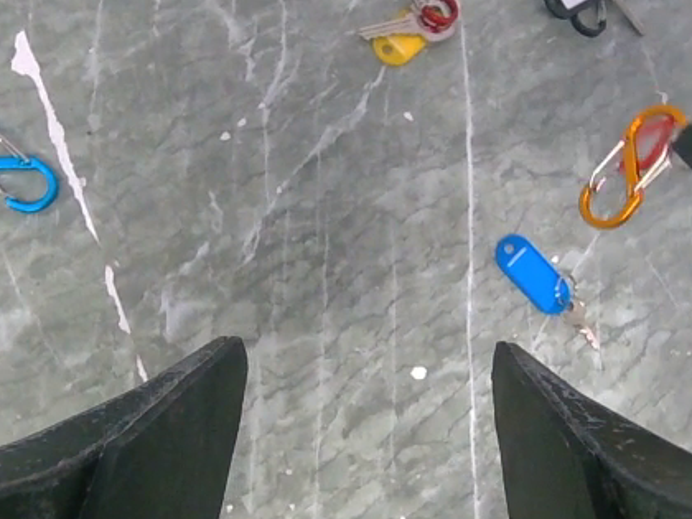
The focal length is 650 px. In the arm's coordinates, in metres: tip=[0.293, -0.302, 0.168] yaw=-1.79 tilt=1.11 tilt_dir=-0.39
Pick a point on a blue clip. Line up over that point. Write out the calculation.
Blue clip: at (20, 162)
Going straight down, the gripper lands at: (292, 388)
Gap right in the picture ≈ -0.121 m
Gap up in the picture ≈ 0.092 m
Picture right, in the arm's axes = (cos(yaw), sin(yaw)) = (cos(-1.79), sin(-1.79)) = (-0.217, -0.976)
Picture up, in the arm's axes = (-sin(yaw), cos(yaw)) = (0.976, -0.217)
Move = gap right × picture right + gap up × picture up = -0.121 × (-0.217, -0.976) + 0.092 × (0.976, -0.217) = (0.116, 0.098) m
Goal = tip + move = (0.293, -0.302) + (0.116, 0.098) = (0.409, -0.204) m
Length of the move = √(0.116² + 0.098²) = 0.152 m
Lined up to begin with (within 0.02 m)? 0.152 ≥ 0.02, so no
